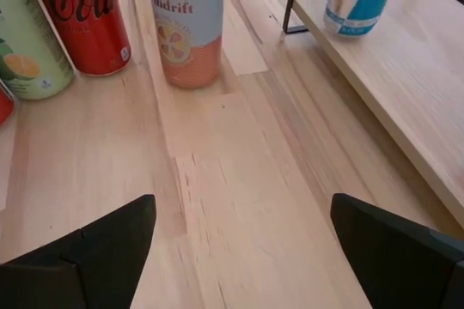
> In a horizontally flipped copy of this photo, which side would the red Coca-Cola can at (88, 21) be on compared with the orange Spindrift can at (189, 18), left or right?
right
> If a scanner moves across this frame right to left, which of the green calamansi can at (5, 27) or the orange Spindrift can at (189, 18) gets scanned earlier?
the orange Spindrift can
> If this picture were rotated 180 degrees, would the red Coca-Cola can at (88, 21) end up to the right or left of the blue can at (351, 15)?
right
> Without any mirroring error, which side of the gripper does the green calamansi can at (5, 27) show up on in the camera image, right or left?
left
